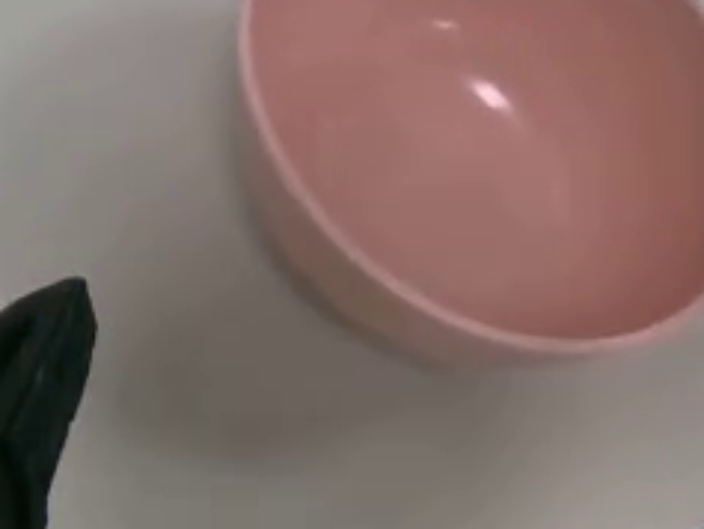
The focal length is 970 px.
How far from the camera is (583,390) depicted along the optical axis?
12.42 inches

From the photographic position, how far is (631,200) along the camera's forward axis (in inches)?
11.72

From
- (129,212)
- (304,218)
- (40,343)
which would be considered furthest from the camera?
(129,212)

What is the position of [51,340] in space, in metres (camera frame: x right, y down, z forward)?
(-0.035, 0.009, 0.114)

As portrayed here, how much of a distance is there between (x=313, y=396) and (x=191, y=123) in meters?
0.10

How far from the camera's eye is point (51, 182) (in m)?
0.29

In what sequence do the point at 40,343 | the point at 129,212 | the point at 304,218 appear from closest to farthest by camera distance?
the point at 40,343 < the point at 304,218 < the point at 129,212

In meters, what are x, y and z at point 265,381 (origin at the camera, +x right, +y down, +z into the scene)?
(-0.025, 0.035, 0.283)

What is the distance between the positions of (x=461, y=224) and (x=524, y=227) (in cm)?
2.0

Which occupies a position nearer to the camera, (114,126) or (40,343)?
(40,343)

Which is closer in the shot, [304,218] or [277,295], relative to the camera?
[304,218]

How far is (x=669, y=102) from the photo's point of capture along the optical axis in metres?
0.30

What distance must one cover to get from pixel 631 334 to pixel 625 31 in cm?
11.4

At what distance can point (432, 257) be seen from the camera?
312mm

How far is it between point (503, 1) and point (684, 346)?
133mm

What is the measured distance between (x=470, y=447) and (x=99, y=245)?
12.6 cm

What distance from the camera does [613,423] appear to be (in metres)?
0.31

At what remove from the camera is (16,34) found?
307mm

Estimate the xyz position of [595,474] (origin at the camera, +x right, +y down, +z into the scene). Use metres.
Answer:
(0.078, 0.068, 0.304)

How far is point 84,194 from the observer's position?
0.29m

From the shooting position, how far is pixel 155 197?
298 mm

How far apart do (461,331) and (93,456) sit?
0.347 ft
